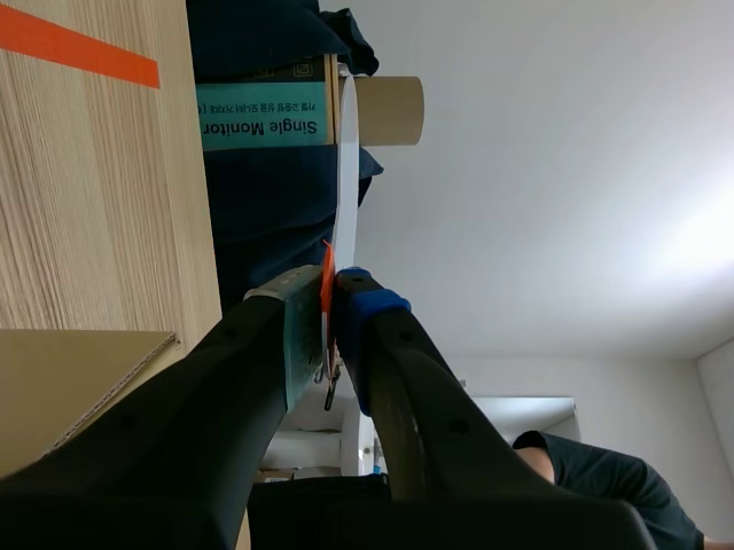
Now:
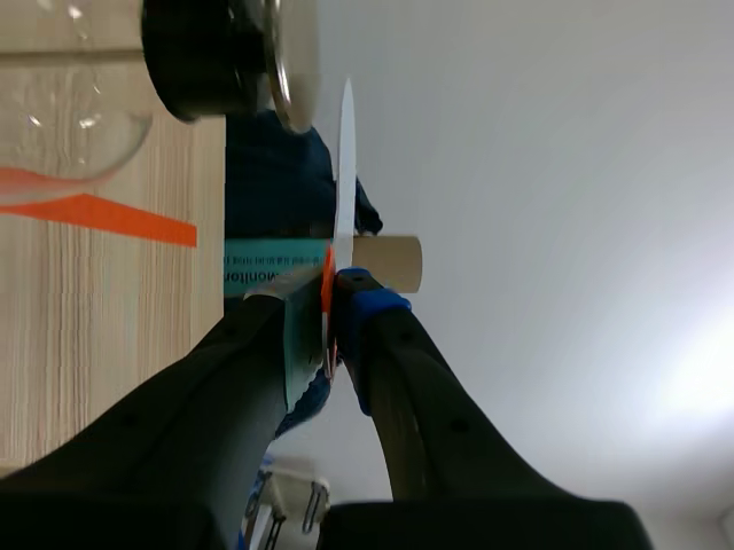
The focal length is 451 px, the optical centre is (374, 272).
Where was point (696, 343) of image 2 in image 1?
[707, 200]
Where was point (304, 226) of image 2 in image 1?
[289, 67]
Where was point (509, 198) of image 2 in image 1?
[524, 38]
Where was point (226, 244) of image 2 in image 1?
[198, 90]
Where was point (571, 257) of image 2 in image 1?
[587, 107]
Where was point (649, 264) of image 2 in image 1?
[672, 113]
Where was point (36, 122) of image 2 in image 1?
out of view
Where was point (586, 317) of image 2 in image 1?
[596, 175]
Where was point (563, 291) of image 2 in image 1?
[575, 147]
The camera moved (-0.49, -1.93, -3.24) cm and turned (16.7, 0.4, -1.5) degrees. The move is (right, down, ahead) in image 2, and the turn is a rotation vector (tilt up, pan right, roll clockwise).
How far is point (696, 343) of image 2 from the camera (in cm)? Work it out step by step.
Match in image 1: (707, 200)
Lens distortion: small
Without the rotation = (707, 200) rotated by (-16.7, -0.4, 1.5) degrees = (702, 341)
Parallax in x = 702 - 696 = 6 px, too small to triangulate
Estimated depth ≈ 131.9 cm
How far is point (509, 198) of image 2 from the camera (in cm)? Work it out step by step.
Match in image 1: (524, 38)
Lens distortion: small
Without the rotation = (524, 38) rotated by (-16.7, -0.4, 1.5) degrees = (510, 190)
Parallax in y = 190 - 198 = -8 px, too small to triangulate
Estimated depth ≈ 104.1 cm
